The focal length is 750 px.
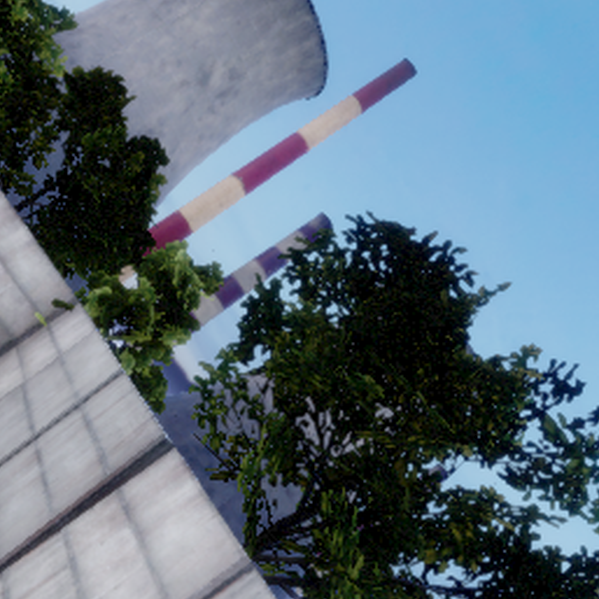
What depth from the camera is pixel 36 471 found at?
36.0ft

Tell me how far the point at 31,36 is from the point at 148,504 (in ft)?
59.9

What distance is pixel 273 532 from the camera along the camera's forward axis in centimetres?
1181

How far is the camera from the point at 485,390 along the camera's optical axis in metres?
10.3

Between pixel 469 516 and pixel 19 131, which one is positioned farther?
pixel 19 131

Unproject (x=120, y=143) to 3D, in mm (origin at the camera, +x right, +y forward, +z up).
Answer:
(-5397, 21601, 4569)

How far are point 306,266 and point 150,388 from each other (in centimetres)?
800

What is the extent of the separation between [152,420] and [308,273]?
345 centimetres

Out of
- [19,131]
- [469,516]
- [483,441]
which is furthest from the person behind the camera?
[19,131]

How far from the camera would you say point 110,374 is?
41.3 feet

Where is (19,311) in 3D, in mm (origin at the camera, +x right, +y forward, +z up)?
(-6741, 16980, -280)

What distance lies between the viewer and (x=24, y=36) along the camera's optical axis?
2375cm

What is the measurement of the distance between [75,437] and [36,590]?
10.1 feet

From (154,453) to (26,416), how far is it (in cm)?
444

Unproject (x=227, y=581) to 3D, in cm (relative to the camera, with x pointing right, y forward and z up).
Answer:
(-75, 725, -281)

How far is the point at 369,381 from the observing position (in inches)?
383

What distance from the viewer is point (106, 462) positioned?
1013 centimetres

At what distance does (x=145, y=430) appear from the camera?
407 inches

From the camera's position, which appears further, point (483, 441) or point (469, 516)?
point (469, 516)

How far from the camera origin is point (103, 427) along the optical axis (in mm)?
11045

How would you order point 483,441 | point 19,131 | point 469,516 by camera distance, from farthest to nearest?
point 19,131 → point 469,516 → point 483,441

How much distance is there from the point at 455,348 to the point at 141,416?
4.63 meters
